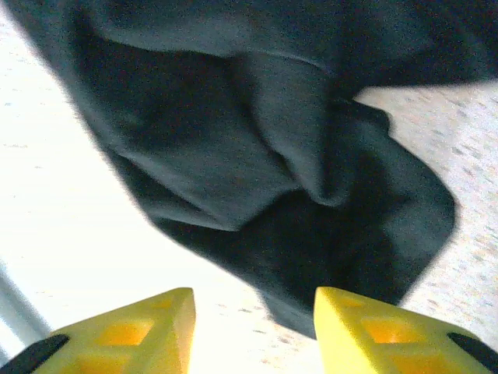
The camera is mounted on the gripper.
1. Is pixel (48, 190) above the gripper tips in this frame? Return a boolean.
true
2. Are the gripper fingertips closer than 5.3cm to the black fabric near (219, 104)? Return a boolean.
false
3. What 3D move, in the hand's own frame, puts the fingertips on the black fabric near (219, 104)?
left: 1.5cm, up: 4.8cm, forward: 6.1cm
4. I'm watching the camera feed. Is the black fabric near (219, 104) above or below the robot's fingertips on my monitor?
above
